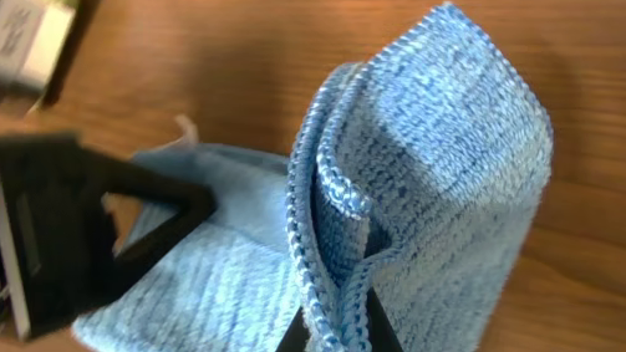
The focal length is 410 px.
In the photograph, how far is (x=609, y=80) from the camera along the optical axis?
7.64 inches

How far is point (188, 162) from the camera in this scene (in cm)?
24.0

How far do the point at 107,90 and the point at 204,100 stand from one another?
86 mm

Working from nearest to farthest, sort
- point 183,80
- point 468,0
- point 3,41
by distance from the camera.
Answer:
point 3,41 → point 468,0 → point 183,80

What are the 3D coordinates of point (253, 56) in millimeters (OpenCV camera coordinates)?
(-39, -80, 271)

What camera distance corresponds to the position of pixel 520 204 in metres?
0.169

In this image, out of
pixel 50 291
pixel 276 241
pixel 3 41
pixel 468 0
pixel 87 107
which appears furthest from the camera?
pixel 87 107

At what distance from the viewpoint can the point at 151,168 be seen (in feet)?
0.800

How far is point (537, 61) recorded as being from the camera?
0.685ft

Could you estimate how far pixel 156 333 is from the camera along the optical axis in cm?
21.6

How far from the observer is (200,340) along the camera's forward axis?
0.210 meters

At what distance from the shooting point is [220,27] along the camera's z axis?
0.948 ft

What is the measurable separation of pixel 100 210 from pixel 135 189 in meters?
0.024

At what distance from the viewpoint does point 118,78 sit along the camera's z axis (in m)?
0.304

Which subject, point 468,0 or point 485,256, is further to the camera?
point 468,0

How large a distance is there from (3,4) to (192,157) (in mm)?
108

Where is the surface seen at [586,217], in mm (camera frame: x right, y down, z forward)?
(127, 19, 179)

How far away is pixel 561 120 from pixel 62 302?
0.749 ft

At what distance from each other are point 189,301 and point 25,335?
0.093 m

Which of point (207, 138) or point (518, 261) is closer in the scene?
point (518, 261)

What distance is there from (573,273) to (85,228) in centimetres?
20.5

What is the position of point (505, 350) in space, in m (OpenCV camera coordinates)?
(0.085, 0.077, 0.173)

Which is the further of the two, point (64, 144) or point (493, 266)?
point (493, 266)
